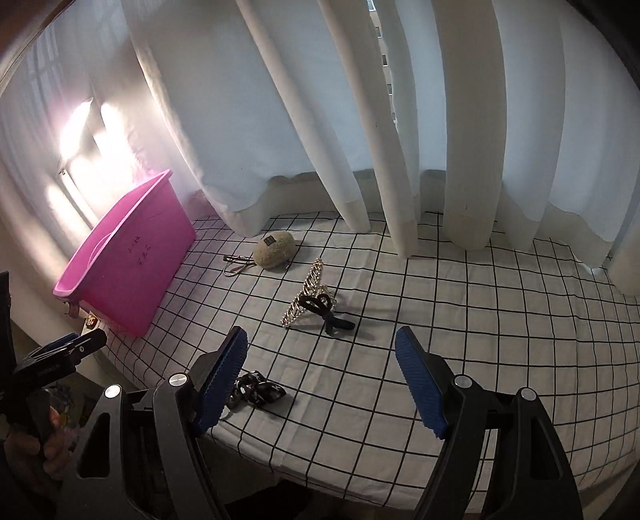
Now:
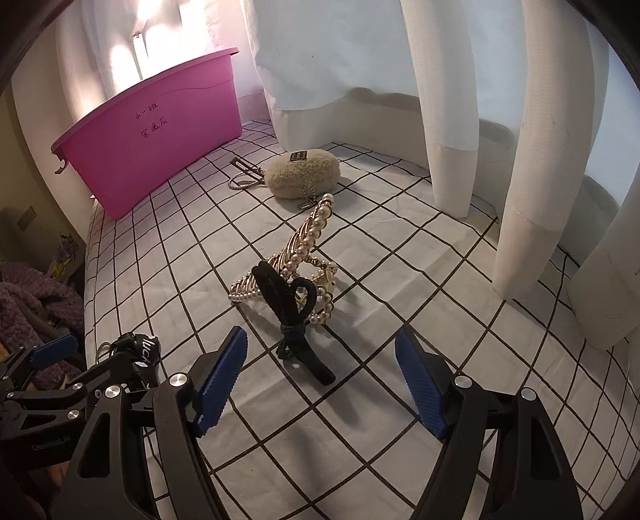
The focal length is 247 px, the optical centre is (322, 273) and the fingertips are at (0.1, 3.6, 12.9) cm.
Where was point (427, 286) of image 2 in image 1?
[368, 273]
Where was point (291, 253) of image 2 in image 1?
[312, 286]
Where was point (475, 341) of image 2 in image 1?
[403, 283]
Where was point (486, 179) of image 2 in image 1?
[372, 201]
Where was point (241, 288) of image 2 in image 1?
[287, 319]
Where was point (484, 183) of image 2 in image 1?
[369, 203]
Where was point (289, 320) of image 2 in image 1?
[324, 312]
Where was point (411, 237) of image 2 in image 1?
[349, 255]
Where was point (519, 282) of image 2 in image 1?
[409, 247]
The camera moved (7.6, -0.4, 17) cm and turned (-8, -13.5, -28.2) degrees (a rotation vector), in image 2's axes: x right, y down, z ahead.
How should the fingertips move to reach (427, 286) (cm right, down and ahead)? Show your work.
Same point in image 1: (368, 273)
Lens distortion: small
Without the rotation = (368, 273) rotated by (8, 13.5, 28.2) degrees = (433, 277)
Shift in y = 277 - 286 = -9 px, too small to triangulate
Depth by eye ≈ 16.6 cm
Right of the camera ≈ 7.5 cm
Down from the camera ≈ 1.0 cm
From the fingertips = (right, down, depth) - fingertips = (7.5, 1.0, 16.6) - (0.1, 3.6, 12.9) = (7.4, -2.6, 3.7) cm
Between the fingers? no
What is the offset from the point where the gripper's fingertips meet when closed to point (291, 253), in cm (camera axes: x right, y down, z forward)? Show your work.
Same point in image 1: (312, 286)
Lens distortion: small
Without the rotation = (312, 286) rotated by (8, 13.5, 28.2) degrees = (372, 261)
Shift in x = 372 - 291 = 81 px
Pixels from centre = 372 - 322 = 50 px
Depth = (focal length * move right - pixels from centre * move ahead) / shift = (247 * 7.6 - 50 * 17) / 81 = (1877.2 - 850) / 81 = 1027.2 / 81 = 12.7 cm
Right of the camera = (x - centre x) * depth / focal length = (291 - 322) * 12.7 / 247 = -1.6 cm
Down from the camera = (y - centre y) * depth / focal length = (253 - 273) * 12.7 / 247 = -1.0 cm
From the fingertips = (right, down, depth) - fingertips = (-1.6, -1.0, 12.7) - (0.1, 3.6, 12.9) = (-1.7, -4.6, -0.2) cm
Between the fingers? no
